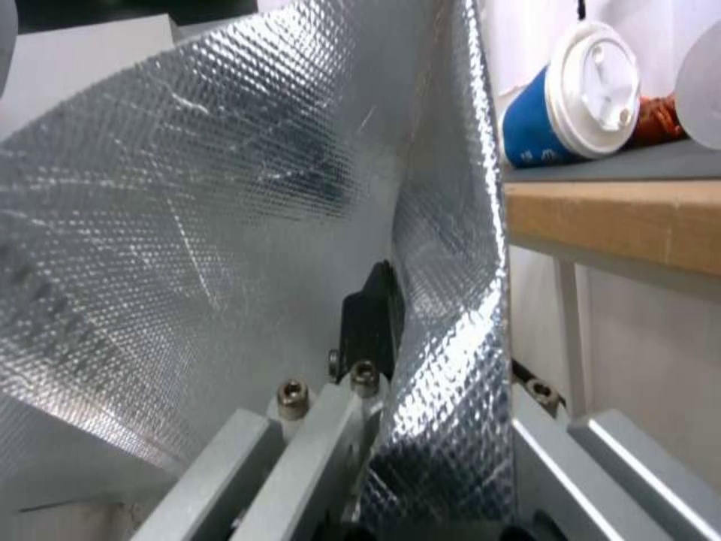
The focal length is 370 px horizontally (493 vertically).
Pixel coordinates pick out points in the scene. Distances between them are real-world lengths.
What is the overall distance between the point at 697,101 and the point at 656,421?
964 mm

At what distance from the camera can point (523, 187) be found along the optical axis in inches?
10.33

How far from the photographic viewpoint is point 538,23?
43.24 inches

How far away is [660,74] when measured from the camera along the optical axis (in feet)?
2.504

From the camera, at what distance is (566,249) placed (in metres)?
0.217

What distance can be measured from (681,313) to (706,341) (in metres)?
0.058

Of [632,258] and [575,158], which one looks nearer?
[632,258]

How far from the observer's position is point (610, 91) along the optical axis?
30.2cm

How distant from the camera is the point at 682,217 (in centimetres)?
13.8

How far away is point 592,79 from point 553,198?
145 mm

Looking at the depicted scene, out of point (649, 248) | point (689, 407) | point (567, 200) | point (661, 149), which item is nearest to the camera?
point (649, 248)

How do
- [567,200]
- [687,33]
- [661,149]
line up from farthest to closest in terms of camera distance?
[687,33], [661,149], [567,200]

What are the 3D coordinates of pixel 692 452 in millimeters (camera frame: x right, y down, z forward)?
(768, 317, 846)

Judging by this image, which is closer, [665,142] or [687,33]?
[665,142]

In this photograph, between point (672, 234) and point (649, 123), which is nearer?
point (672, 234)

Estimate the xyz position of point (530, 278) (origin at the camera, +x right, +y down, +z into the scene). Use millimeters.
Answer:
(623, 21, 1355)

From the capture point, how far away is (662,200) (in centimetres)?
14.6

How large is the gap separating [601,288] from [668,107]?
2.738 feet

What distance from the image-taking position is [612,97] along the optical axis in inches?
11.88

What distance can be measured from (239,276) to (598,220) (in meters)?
0.169

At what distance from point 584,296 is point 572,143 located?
917mm

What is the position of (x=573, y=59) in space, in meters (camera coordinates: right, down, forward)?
(0.175, -0.131, 0.302)

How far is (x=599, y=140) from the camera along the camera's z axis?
1.002 ft
